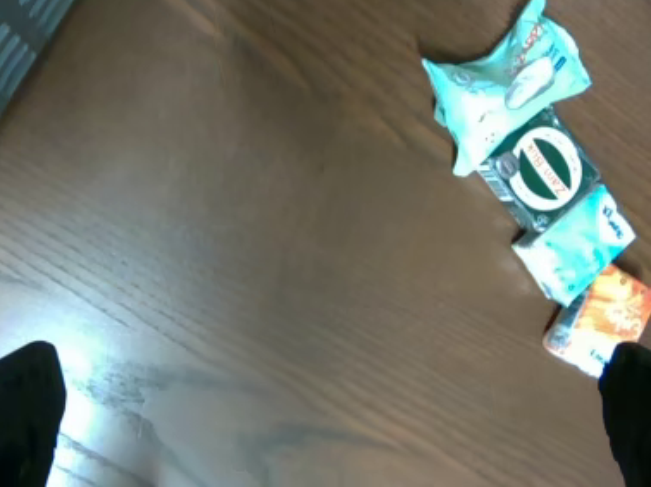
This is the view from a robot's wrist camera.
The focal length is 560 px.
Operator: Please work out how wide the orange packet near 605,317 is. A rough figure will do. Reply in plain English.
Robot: Something like 2 inches.
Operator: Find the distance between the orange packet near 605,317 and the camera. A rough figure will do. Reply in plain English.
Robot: Around 15 inches.
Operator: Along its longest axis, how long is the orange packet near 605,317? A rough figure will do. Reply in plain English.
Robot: It's 3 inches long.
